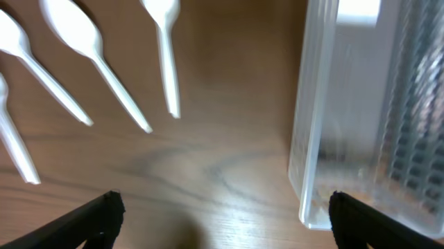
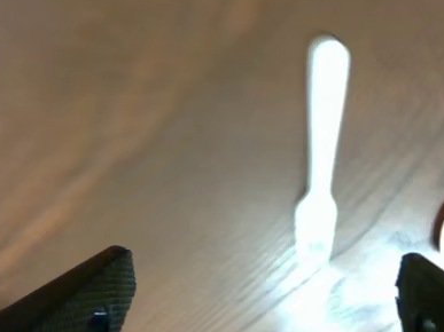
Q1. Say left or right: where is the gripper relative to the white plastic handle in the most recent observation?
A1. left

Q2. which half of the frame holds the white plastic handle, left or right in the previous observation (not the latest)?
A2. left

